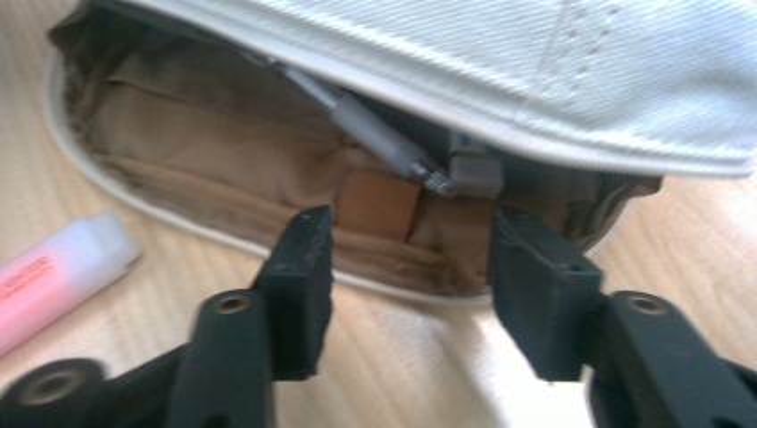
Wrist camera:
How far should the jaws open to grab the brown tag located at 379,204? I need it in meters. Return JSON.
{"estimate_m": 0.026}
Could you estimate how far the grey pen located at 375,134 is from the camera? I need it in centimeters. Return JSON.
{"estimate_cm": 14.0}
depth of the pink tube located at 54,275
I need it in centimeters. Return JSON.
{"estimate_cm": 12.5}
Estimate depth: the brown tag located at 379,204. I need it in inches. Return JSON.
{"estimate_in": 5.2}
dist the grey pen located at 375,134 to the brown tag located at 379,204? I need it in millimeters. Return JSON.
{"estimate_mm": 27}
